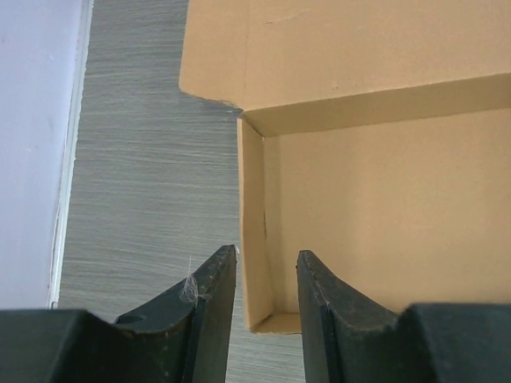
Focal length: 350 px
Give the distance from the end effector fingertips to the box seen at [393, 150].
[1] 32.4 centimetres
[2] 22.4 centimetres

2

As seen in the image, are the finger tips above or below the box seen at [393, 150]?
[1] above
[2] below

2

